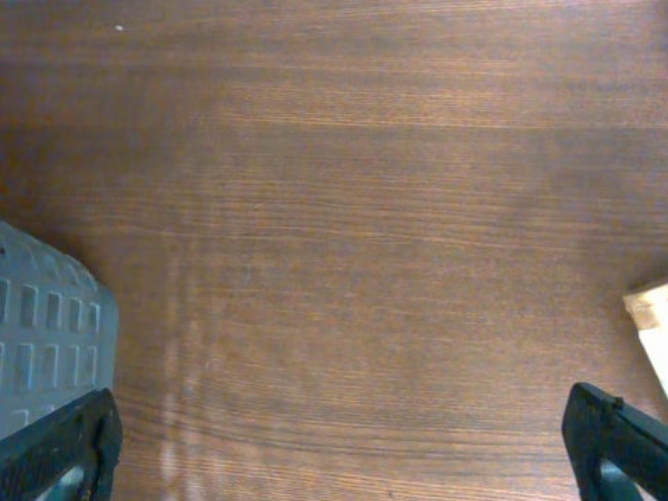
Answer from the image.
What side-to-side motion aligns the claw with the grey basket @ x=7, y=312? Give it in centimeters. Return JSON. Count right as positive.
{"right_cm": -18.4}
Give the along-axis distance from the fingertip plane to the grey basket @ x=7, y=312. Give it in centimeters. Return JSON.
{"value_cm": 13.3}
